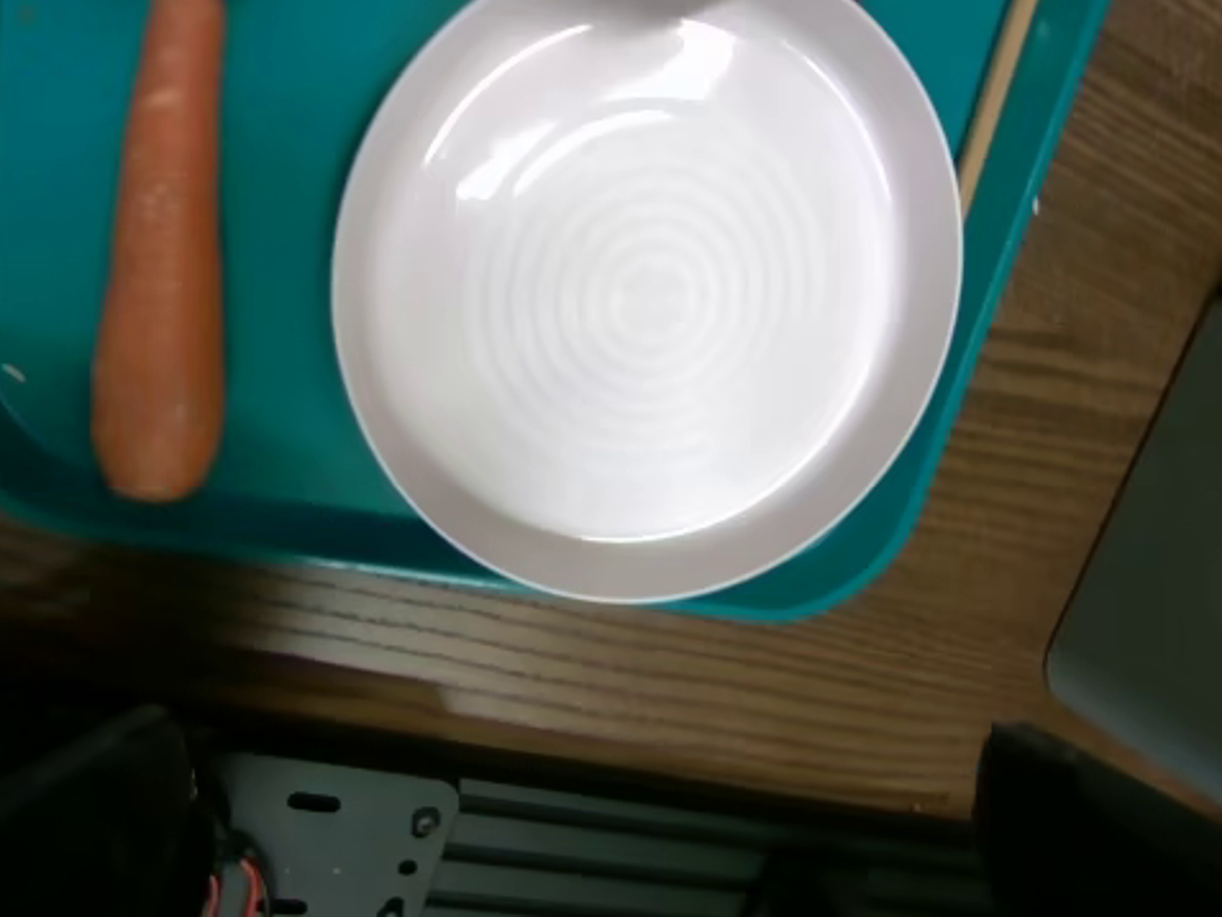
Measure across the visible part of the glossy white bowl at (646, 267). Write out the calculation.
True size ≈ 18.5 cm
Opposite edges: (334, 298), (956, 298)
Size in the image = 956 − 334 = 622 px
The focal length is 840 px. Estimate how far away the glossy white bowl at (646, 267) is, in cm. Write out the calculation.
Distance = focal length × true size ÷ size in the image = 840 × 18.5 ÷ 622 = 25.0 cm
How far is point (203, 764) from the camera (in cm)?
24.0
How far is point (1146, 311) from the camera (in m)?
0.305
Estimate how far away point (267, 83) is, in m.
0.213
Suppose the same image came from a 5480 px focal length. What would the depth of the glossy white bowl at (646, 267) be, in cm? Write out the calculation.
Distance = focal length × true size ÷ size in the image = 5480 × 18.5 ÷ 622 = 163.0 cm
